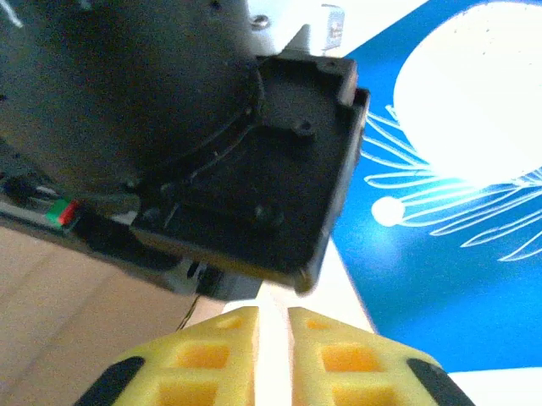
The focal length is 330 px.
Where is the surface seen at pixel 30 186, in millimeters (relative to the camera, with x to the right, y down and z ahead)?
(-57, -4, 79)

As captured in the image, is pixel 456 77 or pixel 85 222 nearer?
pixel 85 222

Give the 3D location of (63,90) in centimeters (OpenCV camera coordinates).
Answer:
(-3.1, -1.7, 4.9)

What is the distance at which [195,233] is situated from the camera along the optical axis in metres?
0.06

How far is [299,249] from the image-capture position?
0.06 m

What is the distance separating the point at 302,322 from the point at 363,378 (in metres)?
0.02

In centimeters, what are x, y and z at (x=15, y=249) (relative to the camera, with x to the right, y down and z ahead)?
(-21.6, 3.9, 28.0)

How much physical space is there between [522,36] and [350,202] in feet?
0.78

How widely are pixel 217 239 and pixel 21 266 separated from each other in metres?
0.30

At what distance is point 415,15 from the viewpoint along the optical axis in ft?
1.12

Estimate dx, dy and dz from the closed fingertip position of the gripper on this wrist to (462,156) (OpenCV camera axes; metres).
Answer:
(0.207, -0.083, 0.262)

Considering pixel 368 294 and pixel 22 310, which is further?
pixel 368 294

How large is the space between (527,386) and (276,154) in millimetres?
490

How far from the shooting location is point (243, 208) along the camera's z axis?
0.06 m

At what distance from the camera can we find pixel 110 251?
0.260 ft

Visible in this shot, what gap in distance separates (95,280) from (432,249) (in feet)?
1.22

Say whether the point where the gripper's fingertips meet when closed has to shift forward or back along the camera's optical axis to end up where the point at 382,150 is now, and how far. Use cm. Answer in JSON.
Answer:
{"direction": "forward", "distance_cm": 29.9}

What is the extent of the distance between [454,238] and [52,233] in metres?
0.40

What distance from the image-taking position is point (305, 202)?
64 mm

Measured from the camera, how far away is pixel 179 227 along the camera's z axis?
63 millimetres

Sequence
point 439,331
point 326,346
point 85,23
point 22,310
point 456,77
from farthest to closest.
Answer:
1. point 439,331
2. point 456,77
3. point 22,310
4. point 326,346
5. point 85,23

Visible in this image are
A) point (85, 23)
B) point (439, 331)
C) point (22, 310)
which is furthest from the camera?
point (439, 331)

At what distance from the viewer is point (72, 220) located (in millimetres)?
75

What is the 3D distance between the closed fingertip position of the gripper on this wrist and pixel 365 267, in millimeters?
377

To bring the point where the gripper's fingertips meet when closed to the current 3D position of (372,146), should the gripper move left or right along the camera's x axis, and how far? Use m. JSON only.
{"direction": "right", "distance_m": 0.122}

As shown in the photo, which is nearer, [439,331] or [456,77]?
[456,77]

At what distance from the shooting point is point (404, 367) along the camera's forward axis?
60mm
